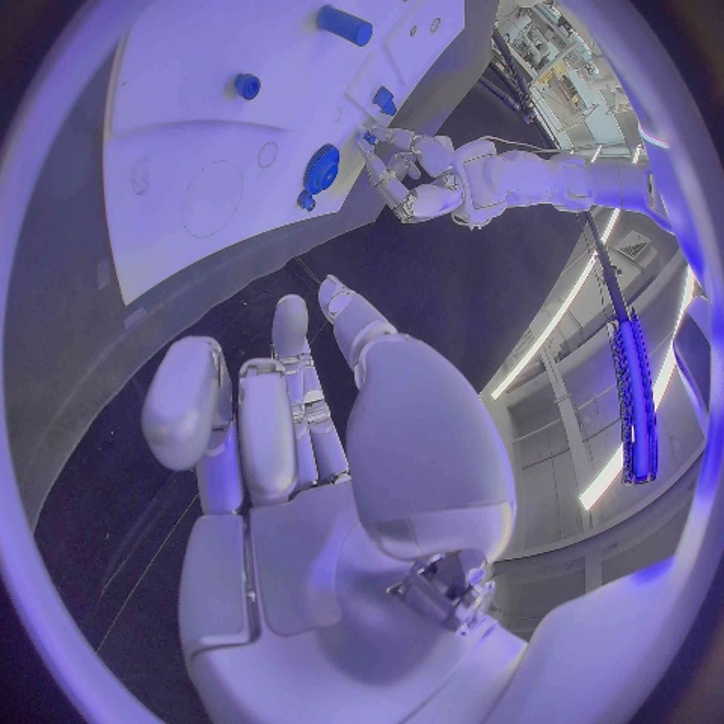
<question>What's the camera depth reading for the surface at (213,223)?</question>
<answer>Roughly 15.7 cm.</answer>
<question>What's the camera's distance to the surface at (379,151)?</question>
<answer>Roughly 36.2 cm.</answer>
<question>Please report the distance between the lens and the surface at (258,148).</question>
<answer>The camera is 14.3 cm from the surface at (258,148).</answer>
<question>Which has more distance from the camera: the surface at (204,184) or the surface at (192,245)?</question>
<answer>That would be the surface at (192,245).</answer>
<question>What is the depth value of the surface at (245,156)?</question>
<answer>It's 13.7 cm away.</answer>
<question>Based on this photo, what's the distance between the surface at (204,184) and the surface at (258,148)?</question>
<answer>Approximately 6.2 cm.</answer>
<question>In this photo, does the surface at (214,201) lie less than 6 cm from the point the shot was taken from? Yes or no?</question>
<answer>no</answer>
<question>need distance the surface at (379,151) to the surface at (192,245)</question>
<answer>~41.7 cm</answer>
